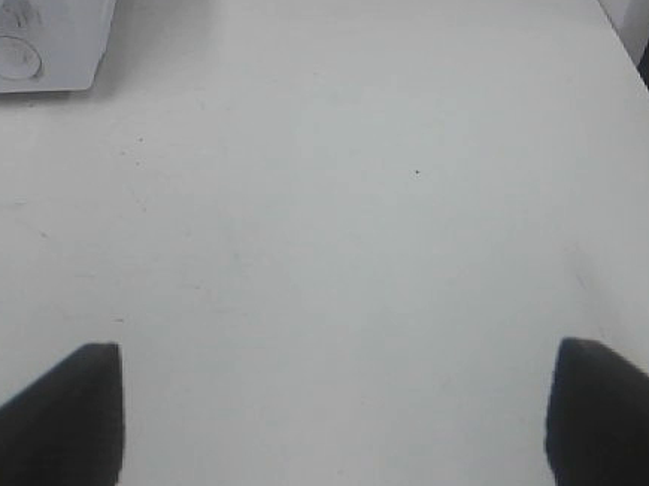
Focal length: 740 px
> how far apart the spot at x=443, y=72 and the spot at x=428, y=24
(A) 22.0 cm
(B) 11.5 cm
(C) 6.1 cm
(C)
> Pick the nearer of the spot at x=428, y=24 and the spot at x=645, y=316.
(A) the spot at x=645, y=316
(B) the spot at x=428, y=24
(A)
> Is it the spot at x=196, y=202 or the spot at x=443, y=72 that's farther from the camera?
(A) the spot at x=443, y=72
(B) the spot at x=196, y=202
(A)
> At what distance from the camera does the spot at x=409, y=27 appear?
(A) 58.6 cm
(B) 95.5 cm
(A)
